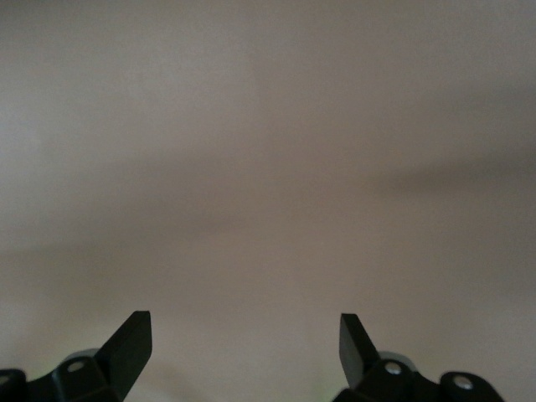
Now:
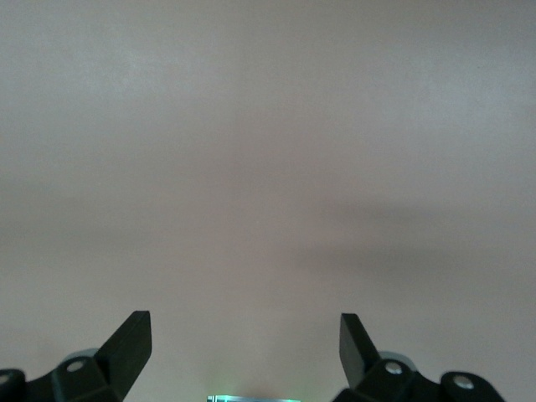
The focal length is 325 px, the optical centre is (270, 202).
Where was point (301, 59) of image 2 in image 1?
[323, 56]
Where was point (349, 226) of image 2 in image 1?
[432, 229]
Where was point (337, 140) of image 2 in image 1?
[392, 136]
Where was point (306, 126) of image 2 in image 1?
[351, 131]
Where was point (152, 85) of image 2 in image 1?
[179, 136]
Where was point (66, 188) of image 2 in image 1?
[141, 246]
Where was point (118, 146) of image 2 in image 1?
[170, 201]
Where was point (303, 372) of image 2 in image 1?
hidden
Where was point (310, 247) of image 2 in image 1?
[389, 259]
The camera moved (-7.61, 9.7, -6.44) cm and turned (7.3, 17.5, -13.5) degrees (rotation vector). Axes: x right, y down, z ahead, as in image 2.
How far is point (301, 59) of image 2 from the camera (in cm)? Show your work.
Match in image 1: (323, 56)
Lens distortion: small
With the camera's turn undone = (323, 56) rotated by (-7.3, -17.5, 13.5) degrees = (250, 109)
Shift in x = 250 - 301 = -51 px
Pixels from centre = 250 - 270 = -20 px
Depth = (focal length * move right - pixels from centre * move ahead) / shift = (325 * (-7.61) - (-20) * (-6.44)) / (-51) = (-2473.25 - 128.8) / (-51) = -2602.05 / (-51) = 51.0 cm
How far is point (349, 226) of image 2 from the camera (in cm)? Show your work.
Match in image 1: (432, 229)
Lens distortion: small
With the camera's turn undone = (432, 229) rotated by (-7.3, -17.5, 13.5) degrees = (310, 291)
Shift in y = 291 - 226 = 65 px
Pixels from centre = 291 - 202 = 89 px
Depth = (focal length * move down - pixels from centre * move ahead) / shift = (325 * 9.7 - 89 * (-6.44)) / 65 = (3152.5 - (-573.16)) / 65 = 3725.66 / 65 = 57.3 cm
